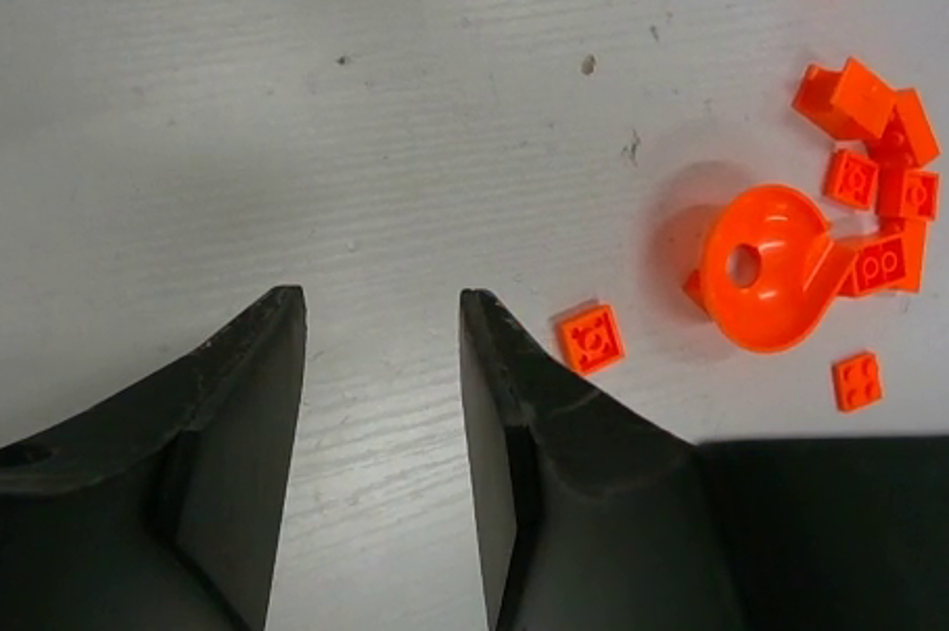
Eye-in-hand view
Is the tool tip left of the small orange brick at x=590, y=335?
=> yes
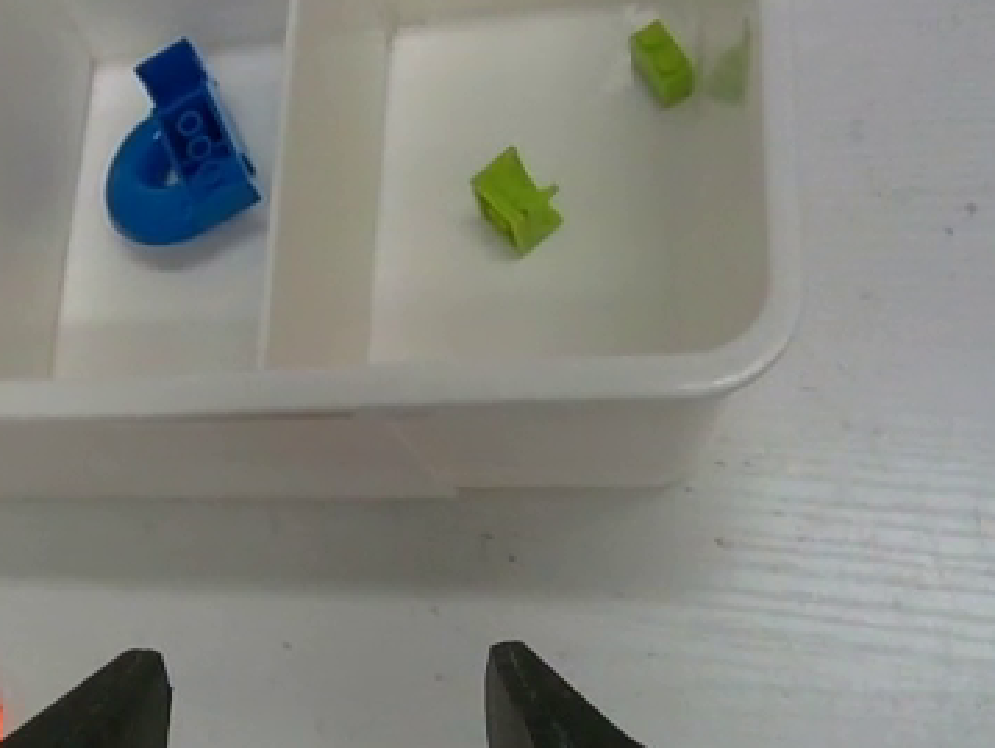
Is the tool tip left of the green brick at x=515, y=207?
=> yes
